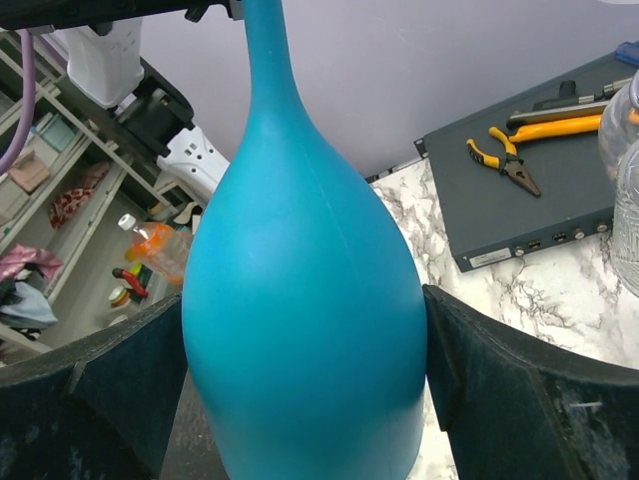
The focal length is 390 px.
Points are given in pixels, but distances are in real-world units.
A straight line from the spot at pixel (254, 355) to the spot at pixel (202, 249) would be 1.1 inches long.
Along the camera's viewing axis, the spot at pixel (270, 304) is 3.3 inches out.
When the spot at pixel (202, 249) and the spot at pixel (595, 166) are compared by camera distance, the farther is the spot at pixel (595, 166).
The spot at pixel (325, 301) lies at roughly 3.3 inches from the camera.
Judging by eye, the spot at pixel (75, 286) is 84.9 inches from the camera.
